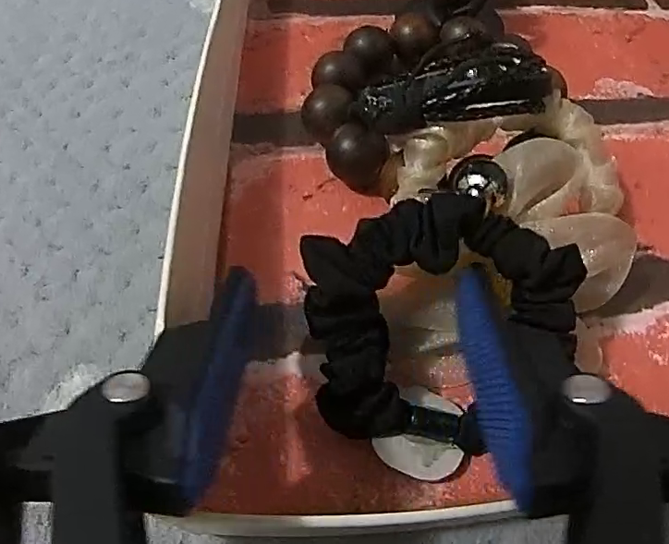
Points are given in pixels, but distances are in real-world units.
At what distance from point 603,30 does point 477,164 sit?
0.154 m

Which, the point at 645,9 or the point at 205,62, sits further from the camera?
the point at 645,9

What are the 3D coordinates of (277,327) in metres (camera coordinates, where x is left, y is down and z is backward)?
(0.015, 0.015, -0.155)

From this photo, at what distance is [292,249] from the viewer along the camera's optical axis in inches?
6.62

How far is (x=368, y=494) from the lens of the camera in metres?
0.130

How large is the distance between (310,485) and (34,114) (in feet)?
0.591

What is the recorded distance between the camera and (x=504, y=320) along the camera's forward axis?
0.103 meters

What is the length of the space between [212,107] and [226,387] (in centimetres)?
10.6

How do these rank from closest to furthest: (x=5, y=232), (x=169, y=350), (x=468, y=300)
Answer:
(x=169, y=350), (x=468, y=300), (x=5, y=232)

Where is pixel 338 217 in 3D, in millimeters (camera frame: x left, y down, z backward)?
(-1, -17, -174)

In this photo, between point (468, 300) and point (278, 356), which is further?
point (278, 356)

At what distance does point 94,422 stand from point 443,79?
0.125 meters

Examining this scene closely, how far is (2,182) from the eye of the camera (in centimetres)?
18.8

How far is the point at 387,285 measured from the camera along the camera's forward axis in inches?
5.69

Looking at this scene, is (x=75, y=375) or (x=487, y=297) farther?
(x=75, y=375)

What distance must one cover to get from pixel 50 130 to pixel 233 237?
9.8cm

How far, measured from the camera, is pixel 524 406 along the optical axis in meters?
0.081

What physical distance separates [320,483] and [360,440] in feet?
0.048

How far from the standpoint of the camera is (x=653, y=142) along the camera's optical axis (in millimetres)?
186

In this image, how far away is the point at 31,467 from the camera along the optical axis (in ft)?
0.234

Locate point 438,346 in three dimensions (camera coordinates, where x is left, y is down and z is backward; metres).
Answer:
(-0.026, 0.020, -0.144)

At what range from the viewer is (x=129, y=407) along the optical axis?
0.079 metres

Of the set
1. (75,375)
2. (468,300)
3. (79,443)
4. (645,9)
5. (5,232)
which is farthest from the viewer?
(645,9)
